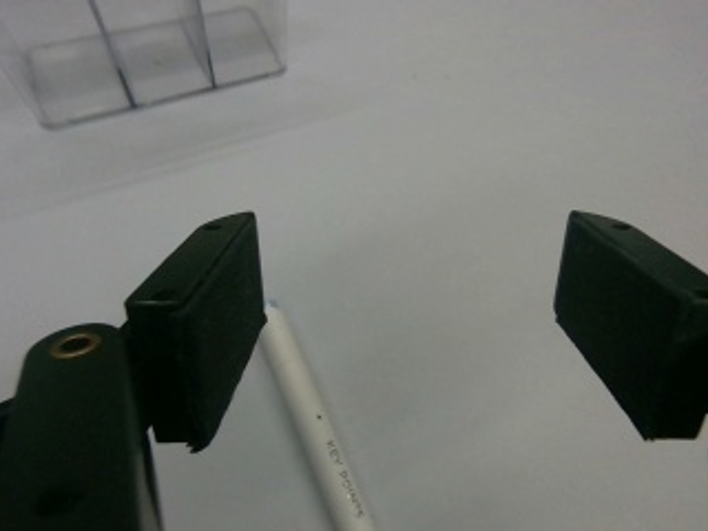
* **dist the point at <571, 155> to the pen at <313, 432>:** 208 mm
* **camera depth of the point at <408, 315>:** 218 mm
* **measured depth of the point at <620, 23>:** 332 mm
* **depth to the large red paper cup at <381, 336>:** Not in the image
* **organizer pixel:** <131, 56>
